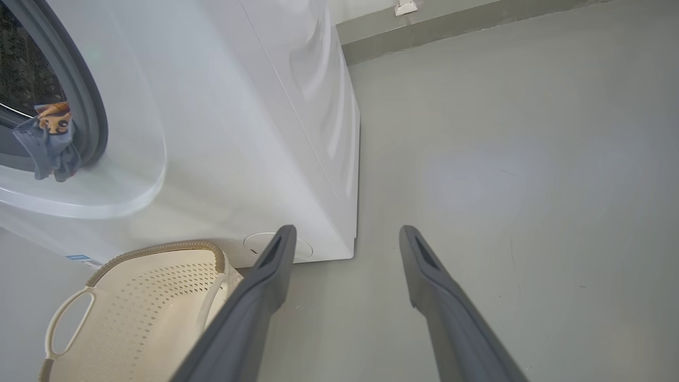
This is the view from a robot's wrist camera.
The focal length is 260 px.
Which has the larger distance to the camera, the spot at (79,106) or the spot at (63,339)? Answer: The spot at (63,339).
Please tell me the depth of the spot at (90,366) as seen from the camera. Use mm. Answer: Roughly 367 mm.
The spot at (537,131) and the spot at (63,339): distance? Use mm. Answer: Roughly 851 mm.
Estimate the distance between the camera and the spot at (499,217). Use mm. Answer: Roughly 400 mm.
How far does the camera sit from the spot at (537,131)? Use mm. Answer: Roughly 472 mm.
